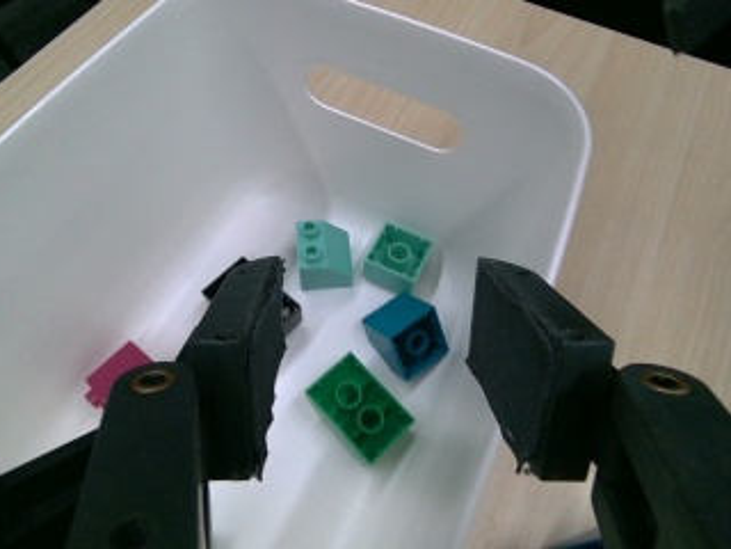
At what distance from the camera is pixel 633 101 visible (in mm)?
400

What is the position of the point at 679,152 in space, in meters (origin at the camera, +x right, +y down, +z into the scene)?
(0.232, -0.091, 0.378)

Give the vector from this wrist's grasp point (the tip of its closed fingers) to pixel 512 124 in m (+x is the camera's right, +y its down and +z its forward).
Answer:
(0.059, -0.071, 0.100)

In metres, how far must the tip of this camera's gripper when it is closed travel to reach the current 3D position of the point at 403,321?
0.148

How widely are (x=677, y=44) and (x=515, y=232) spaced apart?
0.322 feet

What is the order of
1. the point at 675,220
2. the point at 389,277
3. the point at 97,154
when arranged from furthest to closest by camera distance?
1. the point at 675,220
2. the point at 389,277
3. the point at 97,154

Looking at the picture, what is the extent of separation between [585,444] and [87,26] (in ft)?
1.611

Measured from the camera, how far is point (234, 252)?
1.015 ft

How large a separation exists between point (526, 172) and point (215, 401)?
7.41 inches

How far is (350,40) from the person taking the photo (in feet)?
0.721

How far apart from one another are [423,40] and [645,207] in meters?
0.231

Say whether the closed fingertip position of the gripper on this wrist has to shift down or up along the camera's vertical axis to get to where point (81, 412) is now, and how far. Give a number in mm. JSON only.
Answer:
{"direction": "down", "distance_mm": 65}

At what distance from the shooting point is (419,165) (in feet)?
0.866

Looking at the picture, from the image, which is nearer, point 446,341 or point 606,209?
point 446,341

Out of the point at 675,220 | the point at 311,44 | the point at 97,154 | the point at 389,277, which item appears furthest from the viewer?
the point at 675,220

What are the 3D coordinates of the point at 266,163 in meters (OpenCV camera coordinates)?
(-0.063, -0.070, 0.310)

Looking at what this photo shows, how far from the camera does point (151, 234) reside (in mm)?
259

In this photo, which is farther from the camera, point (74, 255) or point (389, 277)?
point (389, 277)

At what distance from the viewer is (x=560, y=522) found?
0.841ft

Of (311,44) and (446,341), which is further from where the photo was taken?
(446,341)

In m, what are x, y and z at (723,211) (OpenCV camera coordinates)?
(0.247, -0.044, 0.355)

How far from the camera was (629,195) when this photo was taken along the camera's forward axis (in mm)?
356

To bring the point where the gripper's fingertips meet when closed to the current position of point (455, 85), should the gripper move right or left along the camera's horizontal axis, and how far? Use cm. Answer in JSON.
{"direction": "right", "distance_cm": 3.5}

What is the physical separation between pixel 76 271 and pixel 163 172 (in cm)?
6.5

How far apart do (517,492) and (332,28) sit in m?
0.245

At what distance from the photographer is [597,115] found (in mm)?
392

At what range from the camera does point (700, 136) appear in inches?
15.21
